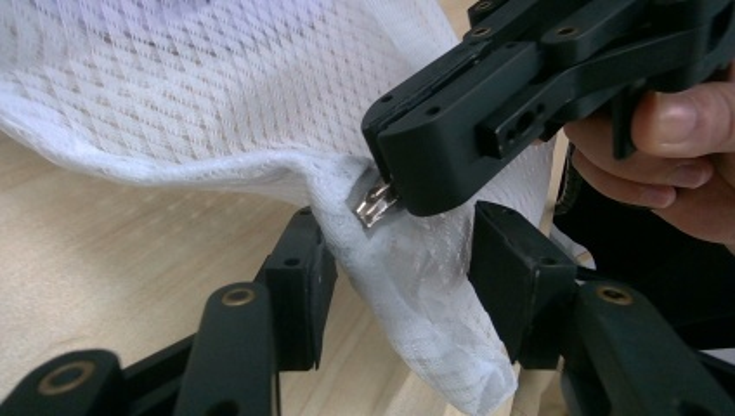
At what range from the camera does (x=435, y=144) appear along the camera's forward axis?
7.6cm

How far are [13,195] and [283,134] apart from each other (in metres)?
0.087

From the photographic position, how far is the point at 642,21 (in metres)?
0.087

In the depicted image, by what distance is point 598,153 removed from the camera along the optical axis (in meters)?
0.143

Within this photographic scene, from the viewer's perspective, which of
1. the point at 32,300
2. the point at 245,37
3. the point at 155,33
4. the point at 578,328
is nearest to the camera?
the point at 578,328

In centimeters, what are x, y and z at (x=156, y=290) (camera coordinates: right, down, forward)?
(-6.3, 2.5, 11.2)

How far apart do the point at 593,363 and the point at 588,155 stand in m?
0.112

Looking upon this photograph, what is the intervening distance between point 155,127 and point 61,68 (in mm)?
29

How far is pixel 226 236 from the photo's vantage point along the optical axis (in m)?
0.132

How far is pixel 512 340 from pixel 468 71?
0.058m

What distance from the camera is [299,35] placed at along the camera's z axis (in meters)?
0.180

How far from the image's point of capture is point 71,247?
0.104 metres

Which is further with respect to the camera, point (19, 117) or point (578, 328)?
point (19, 117)

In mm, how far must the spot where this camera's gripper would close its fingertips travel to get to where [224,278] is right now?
61

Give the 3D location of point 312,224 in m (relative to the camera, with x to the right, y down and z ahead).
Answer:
(-0.013, 0.004, 0.091)

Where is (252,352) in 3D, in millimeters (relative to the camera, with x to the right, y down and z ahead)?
(-17, 21, 54)

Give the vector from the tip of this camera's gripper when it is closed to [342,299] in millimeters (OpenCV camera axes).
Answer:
(-20, 29, 36)

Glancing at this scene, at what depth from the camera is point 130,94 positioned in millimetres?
124

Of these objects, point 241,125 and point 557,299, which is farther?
point 241,125

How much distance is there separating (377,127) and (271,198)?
0.253ft

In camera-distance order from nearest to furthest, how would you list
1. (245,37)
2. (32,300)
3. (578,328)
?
(578,328) → (32,300) → (245,37)

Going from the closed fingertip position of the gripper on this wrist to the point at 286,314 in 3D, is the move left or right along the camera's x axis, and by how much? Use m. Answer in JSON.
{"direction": "left", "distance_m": 0.025}

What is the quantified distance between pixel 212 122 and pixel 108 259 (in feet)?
0.190

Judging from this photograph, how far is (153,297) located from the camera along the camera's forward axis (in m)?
0.111

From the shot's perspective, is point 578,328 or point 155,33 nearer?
point 578,328

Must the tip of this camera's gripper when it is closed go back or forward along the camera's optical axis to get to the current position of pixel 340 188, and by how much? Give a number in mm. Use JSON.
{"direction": "back", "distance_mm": 32}

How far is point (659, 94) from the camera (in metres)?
0.100
